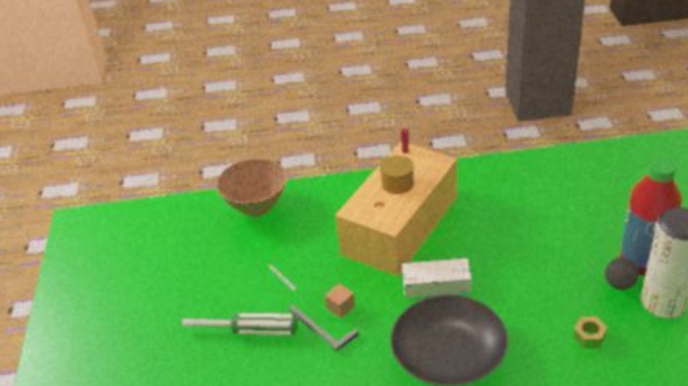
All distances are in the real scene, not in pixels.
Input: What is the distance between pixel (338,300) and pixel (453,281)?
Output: 13.9 centimetres
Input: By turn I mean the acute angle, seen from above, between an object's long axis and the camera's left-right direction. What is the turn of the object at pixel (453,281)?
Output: 1°
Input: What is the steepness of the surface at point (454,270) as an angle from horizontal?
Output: 1°
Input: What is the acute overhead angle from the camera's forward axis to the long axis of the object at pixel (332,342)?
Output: 37°
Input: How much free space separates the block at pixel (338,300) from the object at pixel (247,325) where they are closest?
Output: 4.0 centimetres
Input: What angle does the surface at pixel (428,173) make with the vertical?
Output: 90°
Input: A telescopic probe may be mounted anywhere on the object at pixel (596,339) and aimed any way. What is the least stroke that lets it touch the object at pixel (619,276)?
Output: 5.6 centimetres
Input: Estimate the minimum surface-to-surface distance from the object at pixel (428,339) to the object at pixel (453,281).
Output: 2.3 centimetres
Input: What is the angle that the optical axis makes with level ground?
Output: 40°
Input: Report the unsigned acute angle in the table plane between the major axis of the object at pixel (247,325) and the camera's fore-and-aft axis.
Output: 80°
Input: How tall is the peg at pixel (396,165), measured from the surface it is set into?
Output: 3.0 centimetres
